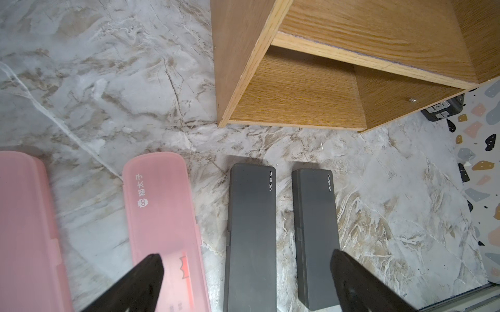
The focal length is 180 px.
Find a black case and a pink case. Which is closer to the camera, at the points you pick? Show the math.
Black case: pixel (315, 211), depth ≈ 27.9 cm
Pink case: pixel (164, 231), depth ≈ 21.2 cm
Comparison: 21.2 < 27.9
Answer: pink case
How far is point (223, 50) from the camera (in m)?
0.236
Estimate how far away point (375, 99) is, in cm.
34.3
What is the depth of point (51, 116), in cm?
21.0
